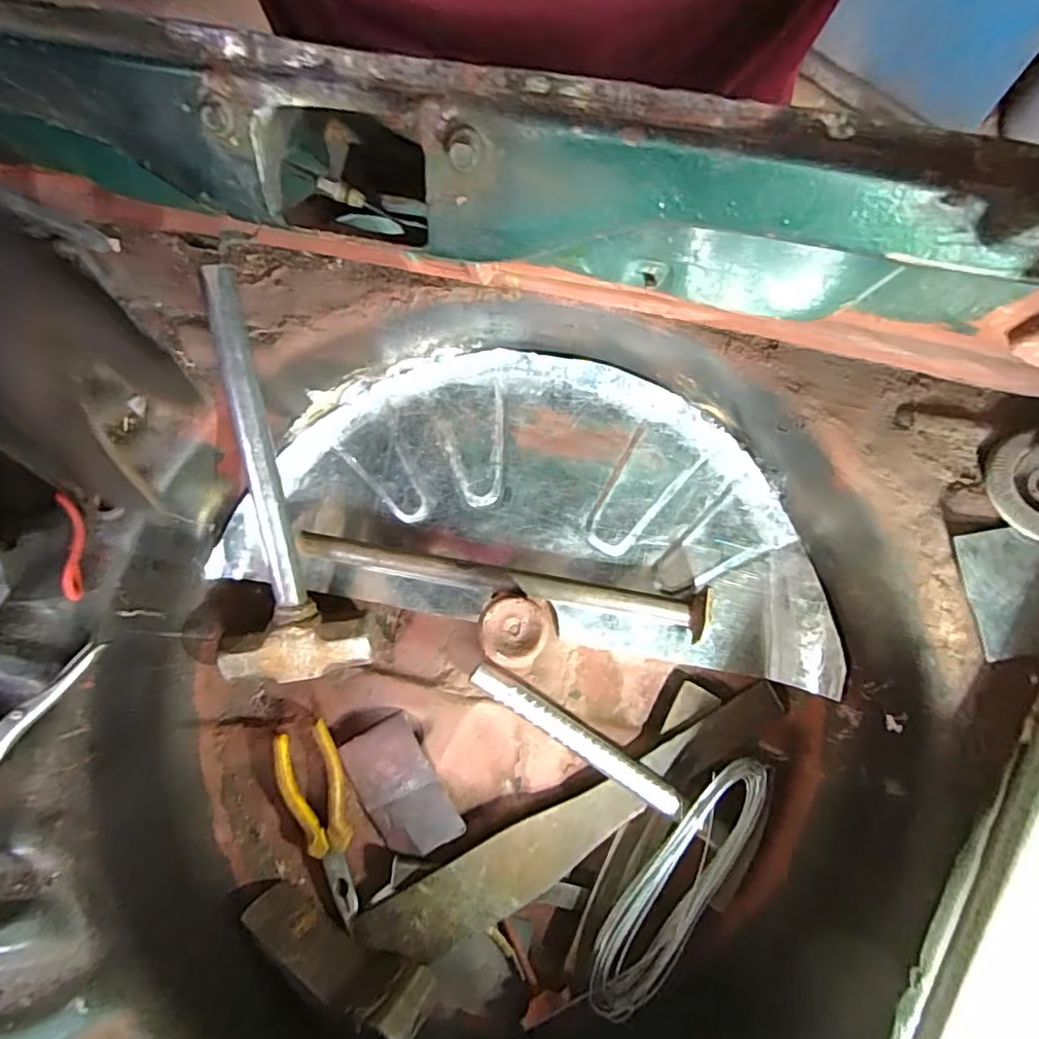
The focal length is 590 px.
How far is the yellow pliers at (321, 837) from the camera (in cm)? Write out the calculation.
Edges: (287, 734), (347, 927)
Physical size across the line of sight ≈ 17.1 cm
Size in pixels = √((347 − 287)² + (927 − 734)²) = 202 px
Distance = focal length × physical size ÷ size in pixels = 590 × 17.1 ÷ 202 = 49.9 cm
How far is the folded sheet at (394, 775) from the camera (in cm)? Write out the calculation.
Edges: (359, 714), (431, 853)
Physical size across the line of sight ≈ 13.4 cm
Size in pixels = √((431 − 359)² + (853 − 714)²) = 157 px
Distance = focal length × physical size ÷ size in pixels = 590 × 13.4 ÷ 157 = 50.4 cm
